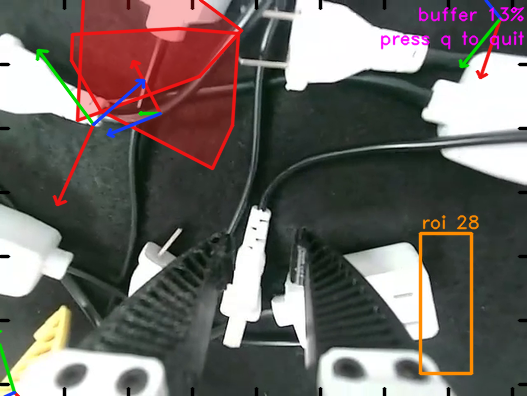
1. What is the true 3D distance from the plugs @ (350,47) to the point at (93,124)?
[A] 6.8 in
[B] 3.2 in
B
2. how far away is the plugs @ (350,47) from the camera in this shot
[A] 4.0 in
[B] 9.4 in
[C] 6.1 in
A
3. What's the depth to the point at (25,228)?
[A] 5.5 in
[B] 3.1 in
A
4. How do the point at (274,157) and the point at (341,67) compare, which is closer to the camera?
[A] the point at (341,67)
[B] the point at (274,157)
A
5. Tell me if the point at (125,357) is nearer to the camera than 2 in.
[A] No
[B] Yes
A
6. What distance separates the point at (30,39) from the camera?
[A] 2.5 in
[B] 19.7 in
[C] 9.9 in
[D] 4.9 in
D
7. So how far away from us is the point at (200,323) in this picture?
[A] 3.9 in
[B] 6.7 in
A
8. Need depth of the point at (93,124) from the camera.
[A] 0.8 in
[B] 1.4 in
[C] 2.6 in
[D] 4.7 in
D
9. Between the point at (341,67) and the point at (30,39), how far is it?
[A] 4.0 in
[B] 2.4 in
A
